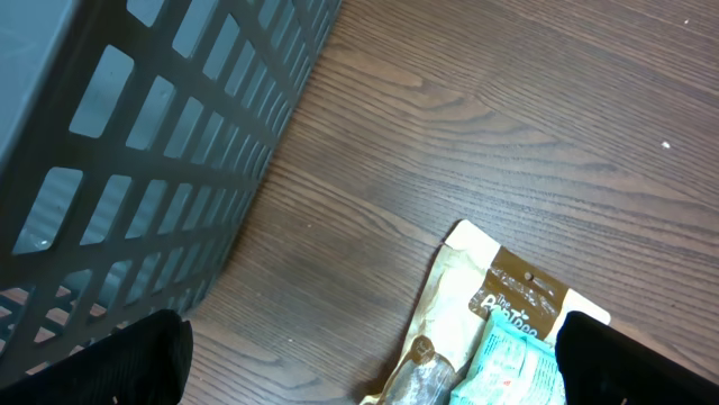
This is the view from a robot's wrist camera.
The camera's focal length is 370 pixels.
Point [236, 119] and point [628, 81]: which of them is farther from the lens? point [628, 81]
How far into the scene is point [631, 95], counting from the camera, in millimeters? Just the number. 320
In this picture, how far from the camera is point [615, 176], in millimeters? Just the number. 319
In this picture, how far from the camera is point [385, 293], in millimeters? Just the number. 327
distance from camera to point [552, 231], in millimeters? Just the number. 321
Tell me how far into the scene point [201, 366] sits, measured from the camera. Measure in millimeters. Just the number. 335
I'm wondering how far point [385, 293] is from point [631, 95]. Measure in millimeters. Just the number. 281
